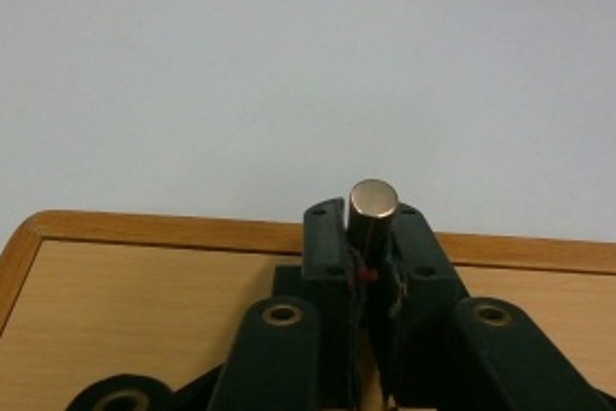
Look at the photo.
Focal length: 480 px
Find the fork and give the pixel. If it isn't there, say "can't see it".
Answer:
can't see it
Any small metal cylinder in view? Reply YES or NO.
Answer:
YES.
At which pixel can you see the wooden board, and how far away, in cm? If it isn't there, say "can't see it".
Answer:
<138, 296>, 10.1 centimeters
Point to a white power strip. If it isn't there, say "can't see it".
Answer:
can't see it
